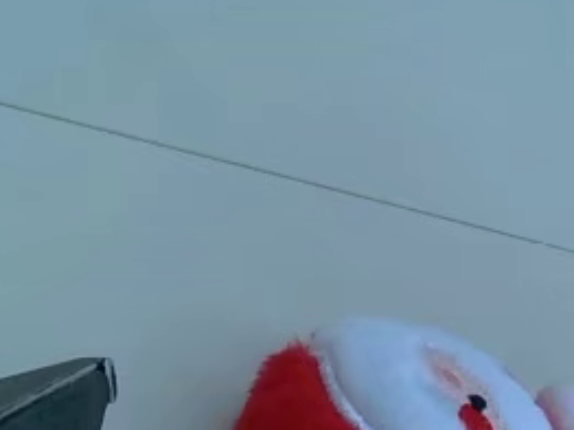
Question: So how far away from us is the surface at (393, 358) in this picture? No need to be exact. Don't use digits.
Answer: Seven inches.

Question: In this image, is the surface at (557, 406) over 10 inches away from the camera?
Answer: No.

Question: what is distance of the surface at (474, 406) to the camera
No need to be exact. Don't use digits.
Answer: Six inches.

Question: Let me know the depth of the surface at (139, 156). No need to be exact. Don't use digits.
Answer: Ten inches.

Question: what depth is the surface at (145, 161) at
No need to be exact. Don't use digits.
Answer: Ten inches.

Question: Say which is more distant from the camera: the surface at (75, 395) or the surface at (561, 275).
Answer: The surface at (561, 275).

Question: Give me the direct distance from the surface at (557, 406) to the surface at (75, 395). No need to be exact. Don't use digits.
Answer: Six inches.

